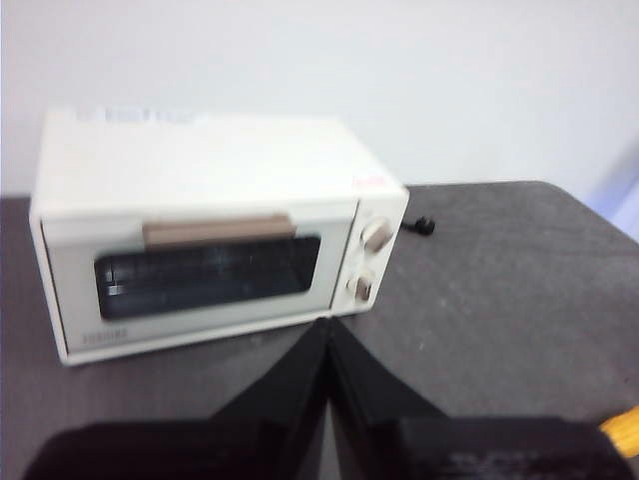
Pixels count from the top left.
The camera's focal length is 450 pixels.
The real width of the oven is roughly 35.4 centimetres.
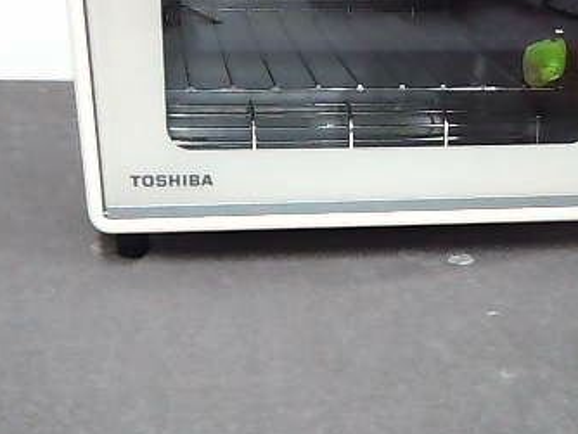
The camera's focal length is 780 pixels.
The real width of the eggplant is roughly 2.2 centimetres.
